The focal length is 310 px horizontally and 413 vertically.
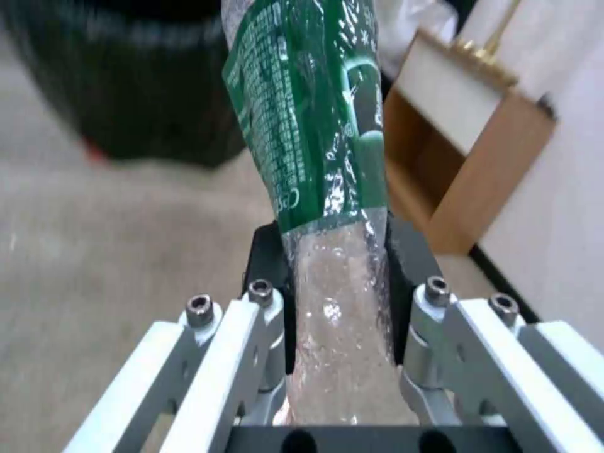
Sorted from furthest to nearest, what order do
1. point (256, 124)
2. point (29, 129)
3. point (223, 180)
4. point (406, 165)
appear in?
point (406, 165) → point (223, 180) → point (29, 129) → point (256, 124)

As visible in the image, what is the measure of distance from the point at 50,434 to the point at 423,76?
1.091 metres

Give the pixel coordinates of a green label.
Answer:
(315, 145)

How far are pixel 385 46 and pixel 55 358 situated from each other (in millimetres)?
1075

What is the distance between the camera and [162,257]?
1.868ft

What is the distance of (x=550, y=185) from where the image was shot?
0.971 metres

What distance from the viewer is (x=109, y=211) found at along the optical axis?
1.858 feet

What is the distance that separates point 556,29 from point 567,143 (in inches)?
11.52

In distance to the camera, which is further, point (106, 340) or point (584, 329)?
point (584, 329)

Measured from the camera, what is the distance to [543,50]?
3.350 feet

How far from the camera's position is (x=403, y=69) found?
1.070 meters

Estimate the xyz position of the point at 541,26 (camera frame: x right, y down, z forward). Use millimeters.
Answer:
(806, -506, 1032)

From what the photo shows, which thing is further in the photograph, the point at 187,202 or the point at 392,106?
the point at 392,106

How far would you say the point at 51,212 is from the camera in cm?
50.3

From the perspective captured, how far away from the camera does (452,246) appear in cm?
108.2

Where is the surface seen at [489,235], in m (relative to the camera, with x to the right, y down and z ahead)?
(0.677, 0.024, 1.109)

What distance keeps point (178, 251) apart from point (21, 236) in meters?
0.228

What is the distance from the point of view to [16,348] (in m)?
0.374
